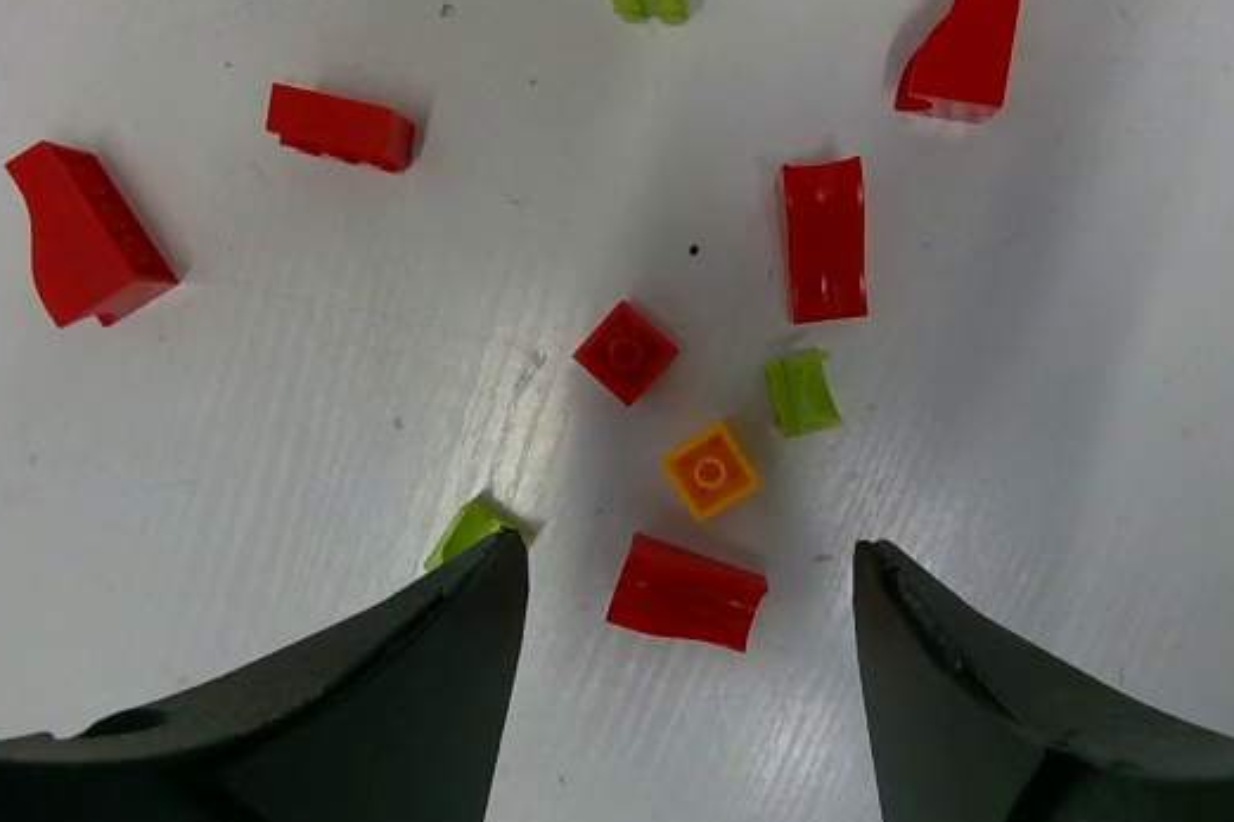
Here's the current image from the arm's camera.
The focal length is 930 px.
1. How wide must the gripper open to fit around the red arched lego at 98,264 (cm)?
2.1 centimeters
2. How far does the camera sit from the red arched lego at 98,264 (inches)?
7.2 inches
